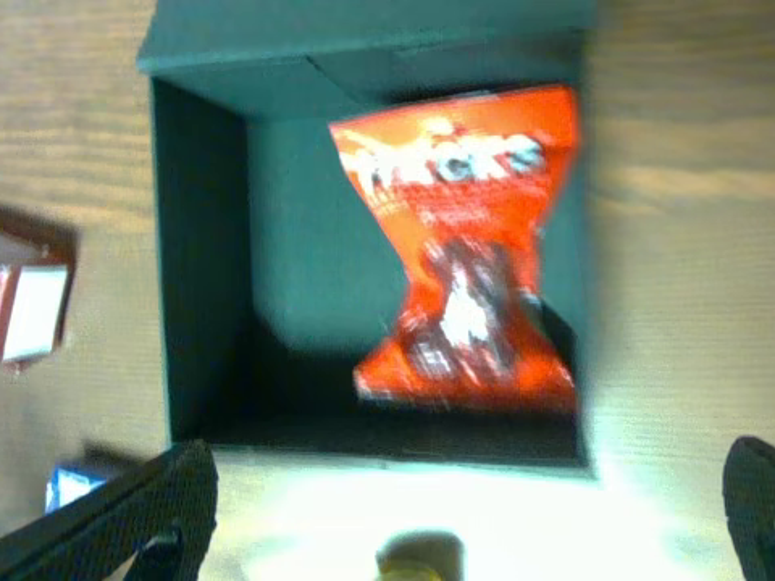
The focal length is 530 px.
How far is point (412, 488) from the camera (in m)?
0.309
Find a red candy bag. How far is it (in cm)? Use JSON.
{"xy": [456, 163], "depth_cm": 25.2}
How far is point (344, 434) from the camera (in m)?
0.264
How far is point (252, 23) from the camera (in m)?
0.229
